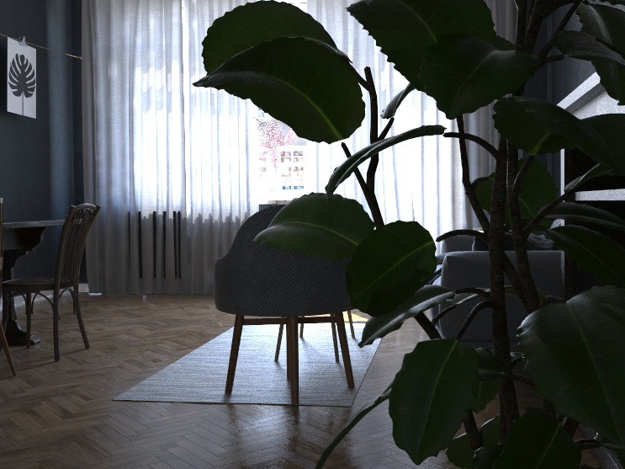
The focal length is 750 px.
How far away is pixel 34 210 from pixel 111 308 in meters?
1.20

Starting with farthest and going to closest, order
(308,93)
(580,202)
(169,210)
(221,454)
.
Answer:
(169,210) > (580,202) > (221,454) > (308,93)

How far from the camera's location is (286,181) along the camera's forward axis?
6.90 m

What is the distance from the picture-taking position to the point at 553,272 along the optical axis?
9.87 feet

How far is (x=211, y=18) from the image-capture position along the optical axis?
21.4 feet

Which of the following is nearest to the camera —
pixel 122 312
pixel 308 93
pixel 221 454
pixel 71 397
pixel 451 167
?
pixel 308 93

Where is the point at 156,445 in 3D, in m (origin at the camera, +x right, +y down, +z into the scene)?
(-0.52, 0.71, 2.56)

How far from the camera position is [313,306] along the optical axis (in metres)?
3.04

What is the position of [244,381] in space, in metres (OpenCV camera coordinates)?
(-0.31, 0.67, 3.42)

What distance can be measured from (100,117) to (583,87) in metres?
5.39

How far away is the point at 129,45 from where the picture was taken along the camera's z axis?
21.9ft

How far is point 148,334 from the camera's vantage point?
4711 mm

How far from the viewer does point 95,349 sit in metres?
4.28

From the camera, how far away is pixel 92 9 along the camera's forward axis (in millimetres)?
6767

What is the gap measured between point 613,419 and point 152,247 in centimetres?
640

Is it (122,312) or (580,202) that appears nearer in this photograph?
(580,202)

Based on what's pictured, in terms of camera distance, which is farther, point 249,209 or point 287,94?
point 249,209

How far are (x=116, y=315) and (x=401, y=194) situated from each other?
2472mm

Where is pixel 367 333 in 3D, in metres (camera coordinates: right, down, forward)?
(0.07, 0.12, 0.93)

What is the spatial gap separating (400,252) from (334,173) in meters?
0.12

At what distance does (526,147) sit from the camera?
2.44 feet

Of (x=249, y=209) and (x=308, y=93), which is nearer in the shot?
(x=308, y=93)

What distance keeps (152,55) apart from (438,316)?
6135 mm
